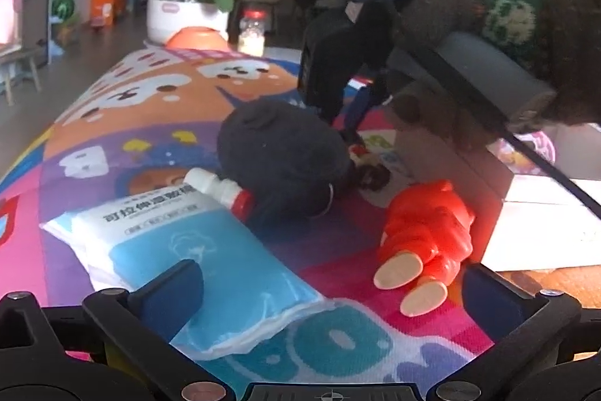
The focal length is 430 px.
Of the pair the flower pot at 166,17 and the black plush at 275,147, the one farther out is the flower pot.
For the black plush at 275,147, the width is 6.7 centimeters.
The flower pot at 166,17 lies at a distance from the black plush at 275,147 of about 102.9 centimeters.
